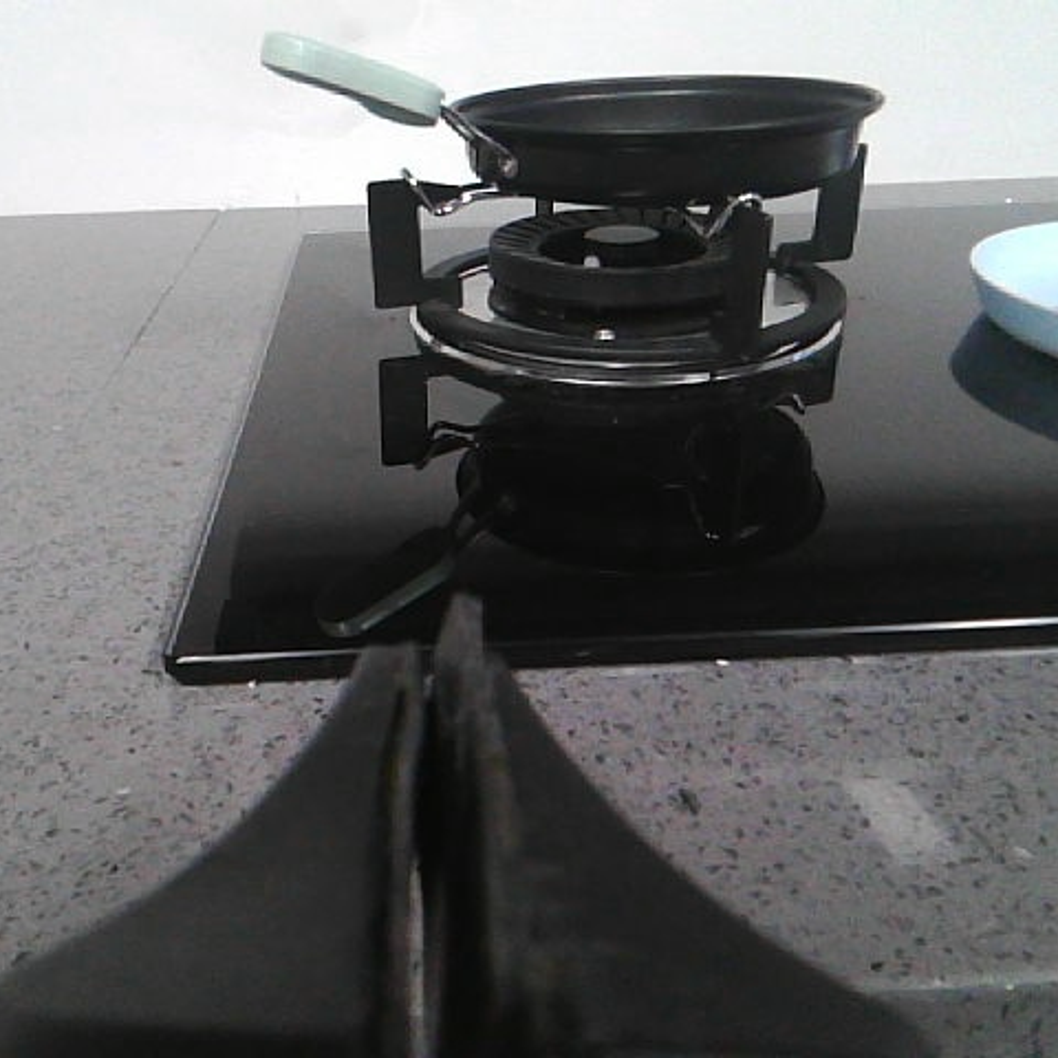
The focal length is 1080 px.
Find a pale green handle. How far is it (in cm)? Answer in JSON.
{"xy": [353, 73], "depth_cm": 35.8}
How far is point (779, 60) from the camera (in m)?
0.68
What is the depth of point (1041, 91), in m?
0.69
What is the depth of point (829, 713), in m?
0.23
